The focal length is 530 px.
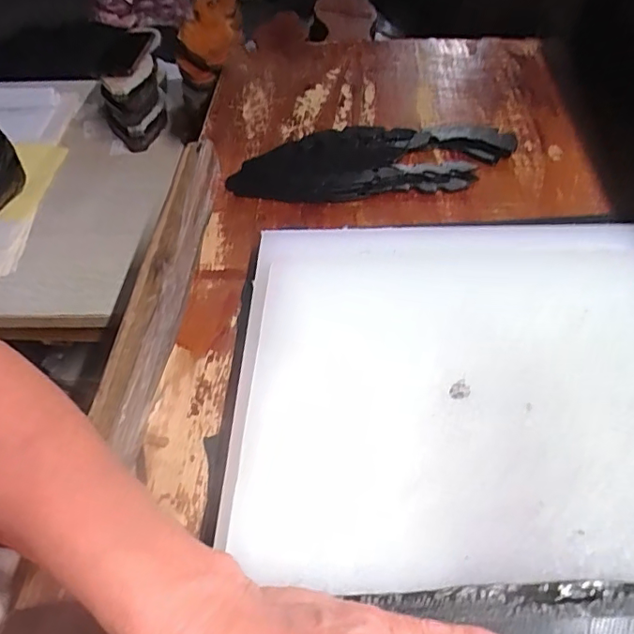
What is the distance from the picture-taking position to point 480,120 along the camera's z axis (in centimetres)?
64.1

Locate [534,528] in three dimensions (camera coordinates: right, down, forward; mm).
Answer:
(120, 117, 293)

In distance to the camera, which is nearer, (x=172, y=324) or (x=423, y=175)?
(x=172, y=324)

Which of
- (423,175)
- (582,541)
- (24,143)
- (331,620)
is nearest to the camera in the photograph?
(331,620)

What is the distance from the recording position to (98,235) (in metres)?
0.829

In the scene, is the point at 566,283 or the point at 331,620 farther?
the point at 566,283

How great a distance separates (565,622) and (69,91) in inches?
49.13

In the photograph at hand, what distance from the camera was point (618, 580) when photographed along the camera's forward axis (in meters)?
0.271

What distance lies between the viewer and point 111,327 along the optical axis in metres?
0.741

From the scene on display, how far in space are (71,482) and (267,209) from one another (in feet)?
1.176

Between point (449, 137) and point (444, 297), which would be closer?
point (444, 297)

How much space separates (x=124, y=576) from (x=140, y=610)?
0.016 meters

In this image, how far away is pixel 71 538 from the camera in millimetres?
246

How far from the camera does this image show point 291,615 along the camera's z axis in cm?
24.3

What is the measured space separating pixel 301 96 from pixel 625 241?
44.6cm

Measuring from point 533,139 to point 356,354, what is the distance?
1.255ft

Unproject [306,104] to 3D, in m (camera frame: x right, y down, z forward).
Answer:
(-0.014, -0.279, 0.693)

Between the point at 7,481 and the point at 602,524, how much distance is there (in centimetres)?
31.3

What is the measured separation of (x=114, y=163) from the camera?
100.6 centimetres

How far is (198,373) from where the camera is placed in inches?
16.82

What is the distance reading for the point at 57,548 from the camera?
0.809ft

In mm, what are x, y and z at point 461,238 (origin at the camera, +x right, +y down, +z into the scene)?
(130, -70, 472)

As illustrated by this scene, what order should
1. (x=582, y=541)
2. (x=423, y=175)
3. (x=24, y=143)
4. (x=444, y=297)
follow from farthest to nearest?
(x=24, y=143), (x=423, y=175), (x=444, y=297), (x=582, y=541)
